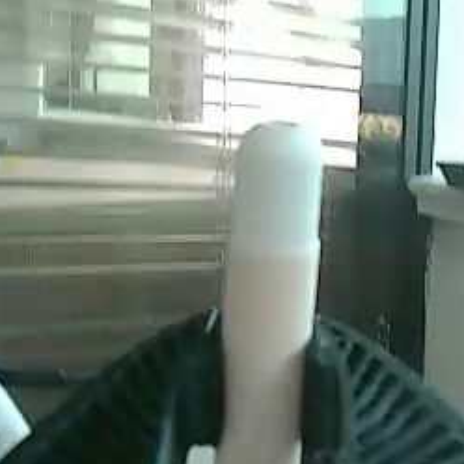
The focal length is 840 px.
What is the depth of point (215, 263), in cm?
71.3
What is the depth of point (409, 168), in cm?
76.2
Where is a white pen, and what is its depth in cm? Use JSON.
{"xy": [267, 286], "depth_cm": 11.5}
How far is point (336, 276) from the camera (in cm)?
76.0
